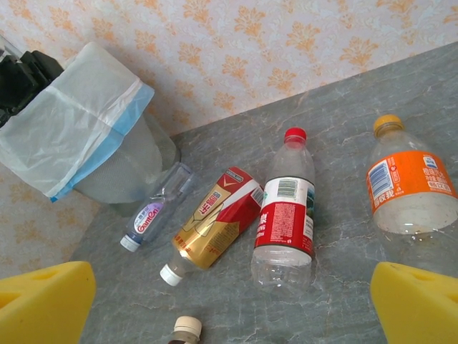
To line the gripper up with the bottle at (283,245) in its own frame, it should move 5.4 centimetres to the right and 12.6 centimetres down.
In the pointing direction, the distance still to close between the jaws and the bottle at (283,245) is 15.9 centimetres.
